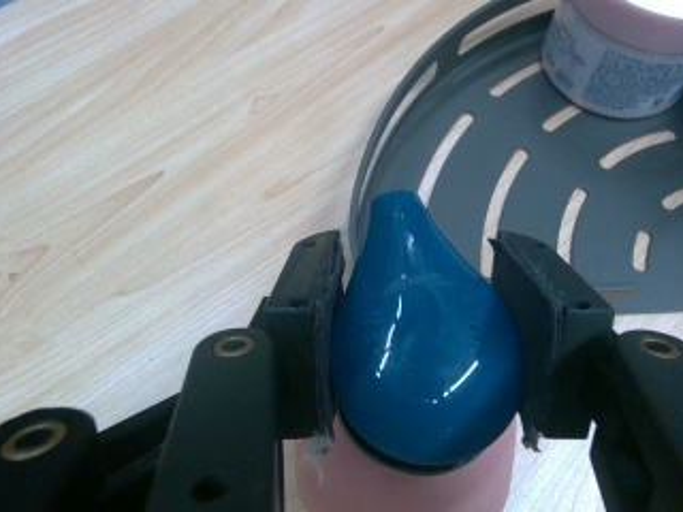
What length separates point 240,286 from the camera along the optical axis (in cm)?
24.3

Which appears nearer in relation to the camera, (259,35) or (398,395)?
(398,395)

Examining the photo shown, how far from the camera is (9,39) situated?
326 millimetres

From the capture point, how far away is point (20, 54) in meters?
0.32

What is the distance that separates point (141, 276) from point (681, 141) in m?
0.32

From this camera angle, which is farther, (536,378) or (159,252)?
(159,252)

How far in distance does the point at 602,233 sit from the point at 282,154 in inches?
7.30

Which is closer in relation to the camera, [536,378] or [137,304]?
[536,378]

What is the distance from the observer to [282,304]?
0.260 ft

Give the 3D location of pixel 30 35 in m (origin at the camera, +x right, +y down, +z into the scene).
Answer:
(-0.209, -0.149, 0.327)

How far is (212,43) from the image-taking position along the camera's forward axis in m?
0.32

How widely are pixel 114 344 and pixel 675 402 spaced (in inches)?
9.30

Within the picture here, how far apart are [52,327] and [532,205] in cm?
25.7

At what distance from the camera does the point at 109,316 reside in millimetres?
240

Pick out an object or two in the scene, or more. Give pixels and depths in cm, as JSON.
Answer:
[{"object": "glossy blue teardrop cap", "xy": [425, 329], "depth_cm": 8.7}]

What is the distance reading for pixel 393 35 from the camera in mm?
312

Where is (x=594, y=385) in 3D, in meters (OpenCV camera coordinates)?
(0.042, 0.021, 0.074)

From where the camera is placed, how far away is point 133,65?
0.31 m
